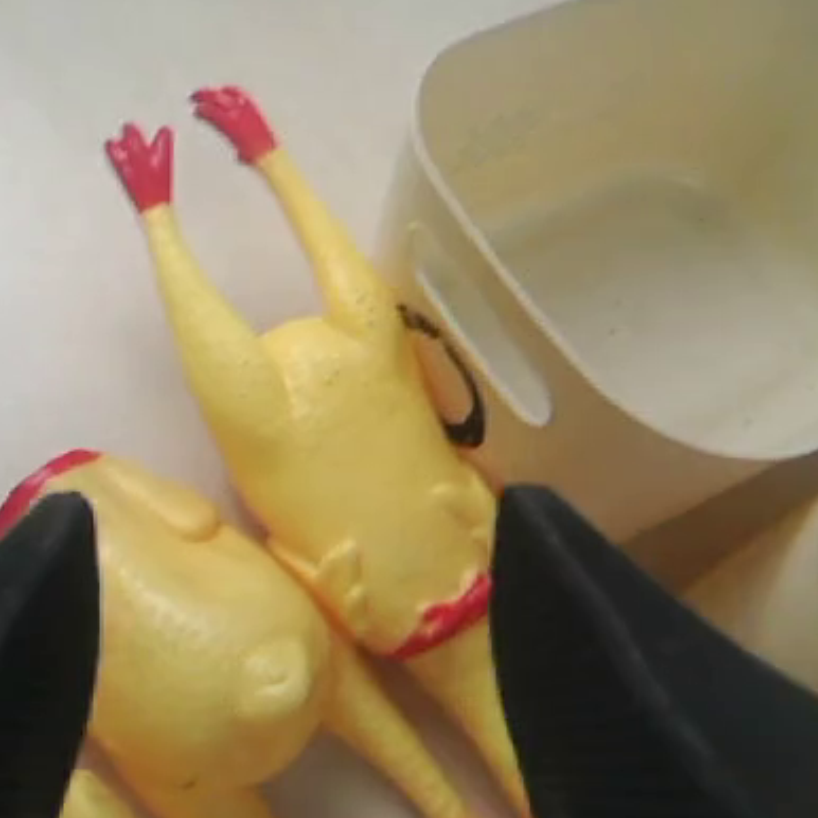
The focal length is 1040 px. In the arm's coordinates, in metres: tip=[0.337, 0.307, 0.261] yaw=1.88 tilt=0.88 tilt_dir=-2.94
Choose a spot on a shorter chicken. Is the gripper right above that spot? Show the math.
Shorter chicken: pixel (185, 626)
Where the gripper would land: (183, 758)
Gap right in the picture ≈ -0.002 m
Gap up in the picture ≈ 0.035 m
Picture right, in the arm's axes = (cos(yaw), sin(yaw)) = (cos(1.88), sin(1.88)) = (-0.304, 0.953)
Picture up, in the arm's axes = (-sin(yaw), cos(yaw)) = (-0.953, -0.304)
Move = gap right × picture right + gap up × picture up = -0.002 × (-0.304, 0.953) + 0.035 × (-0.953, -0.304) = (-0.033, -0.013) m
Goal = tip + move = (0.337, 0.307) + (-0.033, -0.013) = (0.304, 0.294) m
Length of the move = √((-0.033)² + (-0.013)²) = 0.035 m
Lined up (within 0.02 m)? 0.035 ≥ 0.02, so no
